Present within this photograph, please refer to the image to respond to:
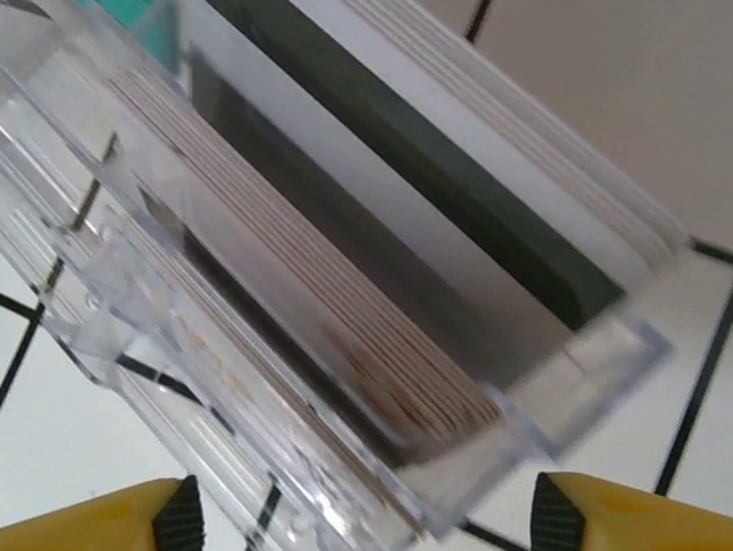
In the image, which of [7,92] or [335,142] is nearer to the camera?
[335,142]

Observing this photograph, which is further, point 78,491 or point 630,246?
point 78,491

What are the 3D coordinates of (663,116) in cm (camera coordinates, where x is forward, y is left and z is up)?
(18.9, -8.9, 4.8)

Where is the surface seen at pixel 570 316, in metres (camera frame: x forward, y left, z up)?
(0.092, -0.030, -0.006)

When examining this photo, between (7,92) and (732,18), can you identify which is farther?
(7,92)

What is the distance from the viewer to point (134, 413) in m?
0.200

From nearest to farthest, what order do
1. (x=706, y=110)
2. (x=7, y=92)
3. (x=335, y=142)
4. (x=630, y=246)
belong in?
(x=630, y=246)
(x=335, y=142)
(x=706, y=110)
(x=7, y=92)

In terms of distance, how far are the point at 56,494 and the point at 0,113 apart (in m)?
0.135

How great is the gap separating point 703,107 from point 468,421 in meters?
0.145

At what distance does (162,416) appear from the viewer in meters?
0.198

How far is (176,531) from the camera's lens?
0.084 meters

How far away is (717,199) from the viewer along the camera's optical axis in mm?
184

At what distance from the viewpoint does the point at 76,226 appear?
211mm

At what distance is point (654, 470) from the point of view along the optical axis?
0.176 meters

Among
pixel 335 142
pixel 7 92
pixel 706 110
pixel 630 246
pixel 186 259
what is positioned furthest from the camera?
pixel 7 92

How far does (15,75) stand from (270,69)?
0.547 ft

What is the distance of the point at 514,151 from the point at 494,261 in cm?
1.9

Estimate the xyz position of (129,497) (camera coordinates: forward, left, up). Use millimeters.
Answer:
(81, 31, -29)

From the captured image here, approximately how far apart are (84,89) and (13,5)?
4.8 centimetres

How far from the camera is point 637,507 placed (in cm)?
7.7

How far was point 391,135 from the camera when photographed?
3.79 inches

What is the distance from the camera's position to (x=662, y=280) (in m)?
0.183
